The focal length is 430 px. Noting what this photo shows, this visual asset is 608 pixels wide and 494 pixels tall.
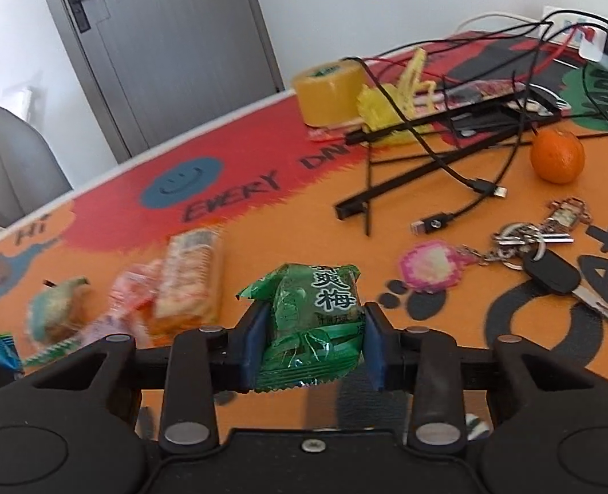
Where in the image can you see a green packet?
[311,323]

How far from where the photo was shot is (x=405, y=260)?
0.865 ft

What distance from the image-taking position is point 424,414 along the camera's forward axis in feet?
0.213

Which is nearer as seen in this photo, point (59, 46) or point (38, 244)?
point (38, 244)

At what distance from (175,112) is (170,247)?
1742mm

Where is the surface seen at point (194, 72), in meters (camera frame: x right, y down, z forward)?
(-0.505, -0.789, 1.796)

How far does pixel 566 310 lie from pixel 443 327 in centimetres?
7.0

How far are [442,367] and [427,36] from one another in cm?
91.8

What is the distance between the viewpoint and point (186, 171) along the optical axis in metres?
0.454

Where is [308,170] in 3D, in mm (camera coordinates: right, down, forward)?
(4, -69, 383)

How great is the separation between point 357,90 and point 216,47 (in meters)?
1.610

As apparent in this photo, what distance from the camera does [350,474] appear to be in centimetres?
5.2

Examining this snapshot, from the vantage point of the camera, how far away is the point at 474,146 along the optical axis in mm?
320

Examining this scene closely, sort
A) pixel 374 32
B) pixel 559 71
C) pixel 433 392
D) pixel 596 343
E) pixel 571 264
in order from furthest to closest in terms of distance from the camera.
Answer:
pixel 374 32
pixel 559 71
pixel 571 264
pixel 596 343
pixel 433 392

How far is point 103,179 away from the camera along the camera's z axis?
1.674 ft

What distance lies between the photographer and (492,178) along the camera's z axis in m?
0.299

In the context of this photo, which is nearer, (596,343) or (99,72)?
(596,343)

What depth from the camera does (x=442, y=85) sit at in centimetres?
39.7
